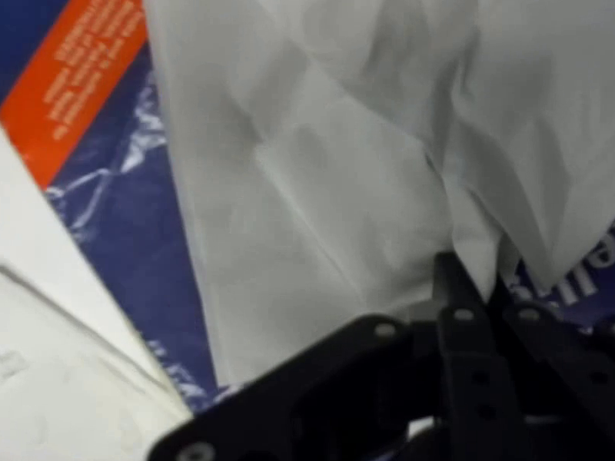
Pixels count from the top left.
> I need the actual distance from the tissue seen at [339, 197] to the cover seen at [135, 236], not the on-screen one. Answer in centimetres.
About 5.9 cm.
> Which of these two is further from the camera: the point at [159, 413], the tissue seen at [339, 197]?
The point at [159, 413].
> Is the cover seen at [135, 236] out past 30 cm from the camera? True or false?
False.
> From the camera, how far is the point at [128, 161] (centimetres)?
About 16.3 cm.
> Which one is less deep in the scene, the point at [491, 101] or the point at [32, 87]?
The point at [491, 101].
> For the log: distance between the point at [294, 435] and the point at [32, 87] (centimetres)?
About 12.5 cm.
